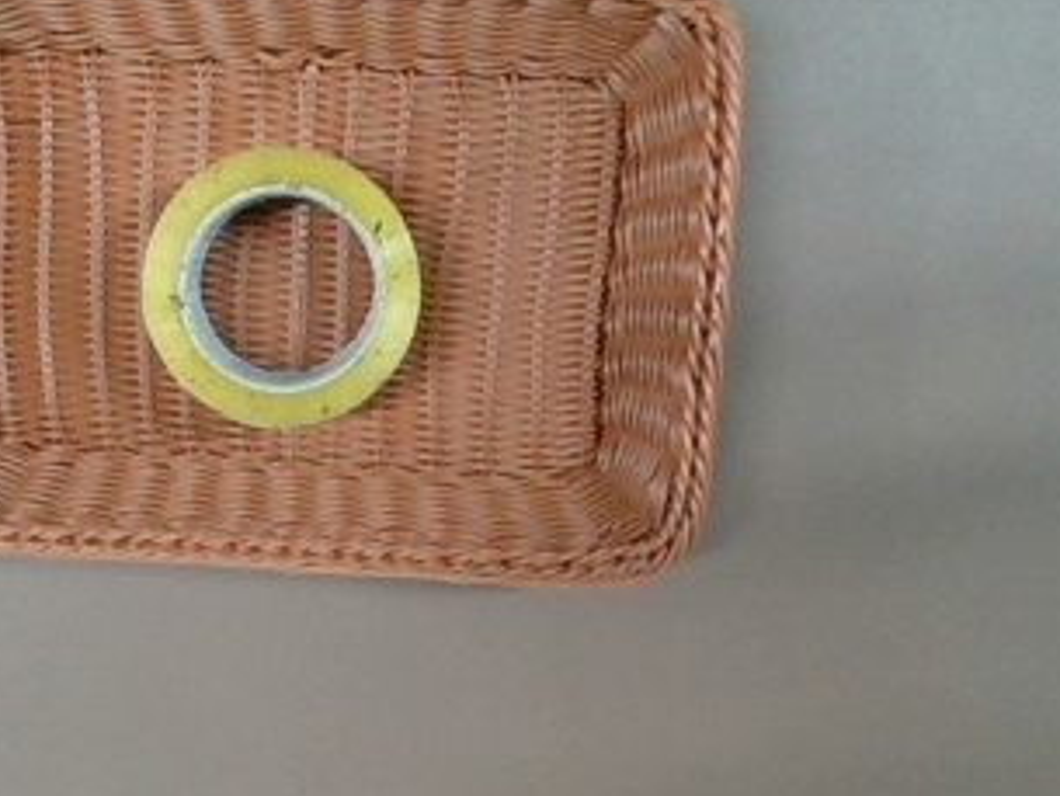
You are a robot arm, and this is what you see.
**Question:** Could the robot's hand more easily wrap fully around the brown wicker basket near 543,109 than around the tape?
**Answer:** no

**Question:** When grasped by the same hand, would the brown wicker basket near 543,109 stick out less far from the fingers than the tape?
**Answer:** no

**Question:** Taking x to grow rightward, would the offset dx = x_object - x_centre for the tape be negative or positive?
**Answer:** negative

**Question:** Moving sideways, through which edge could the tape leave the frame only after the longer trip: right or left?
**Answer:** right

